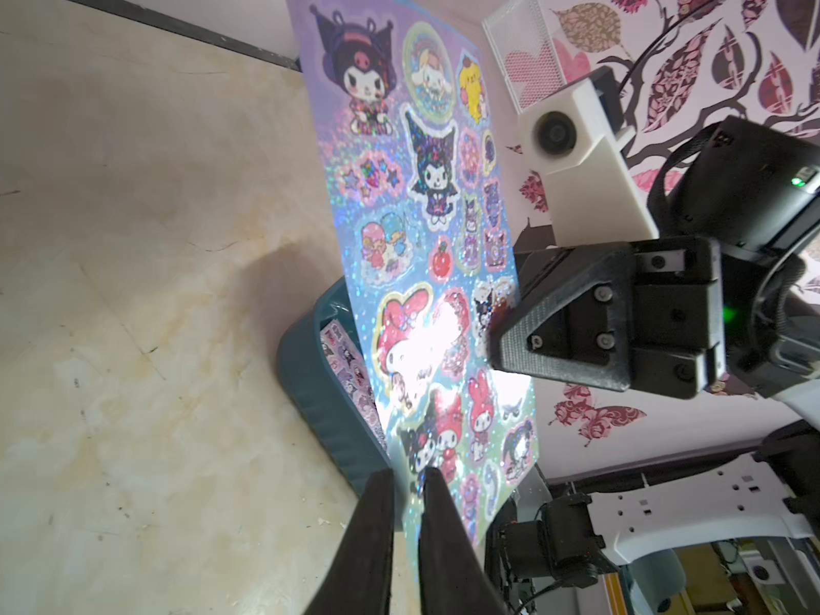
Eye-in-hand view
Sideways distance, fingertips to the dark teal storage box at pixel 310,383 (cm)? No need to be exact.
left: 7

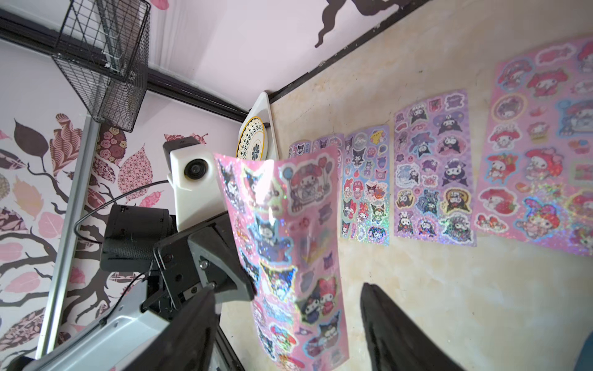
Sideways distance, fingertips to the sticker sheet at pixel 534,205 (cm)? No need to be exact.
right: 22

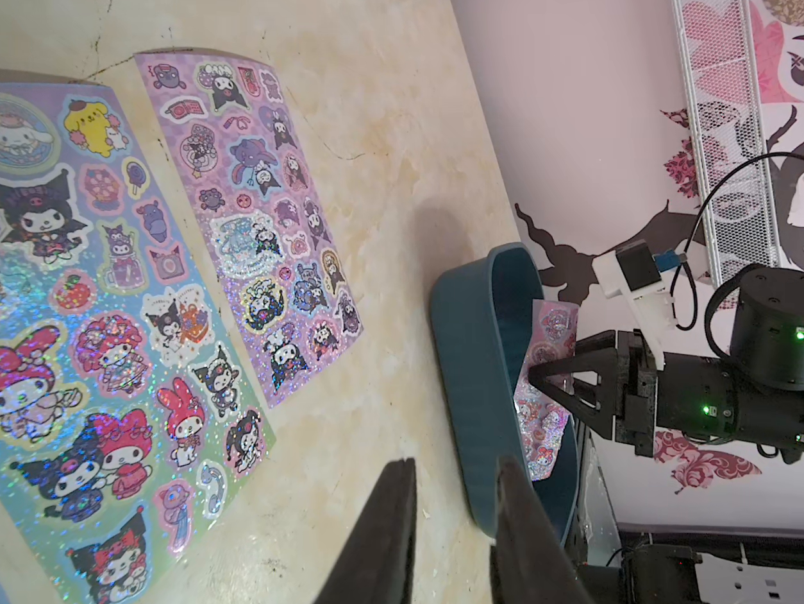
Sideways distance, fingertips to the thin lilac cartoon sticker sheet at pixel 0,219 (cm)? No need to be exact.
left: 14

